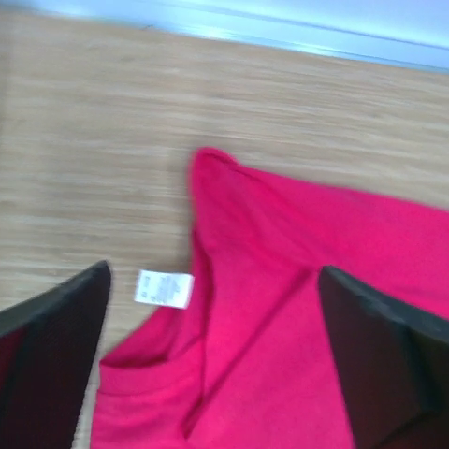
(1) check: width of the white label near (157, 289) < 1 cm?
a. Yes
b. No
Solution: b
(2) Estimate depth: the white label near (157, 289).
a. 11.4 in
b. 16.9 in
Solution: a
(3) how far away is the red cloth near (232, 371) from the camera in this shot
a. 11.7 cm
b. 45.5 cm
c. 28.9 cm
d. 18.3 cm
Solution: c
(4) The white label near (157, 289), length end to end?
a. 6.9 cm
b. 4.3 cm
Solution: b
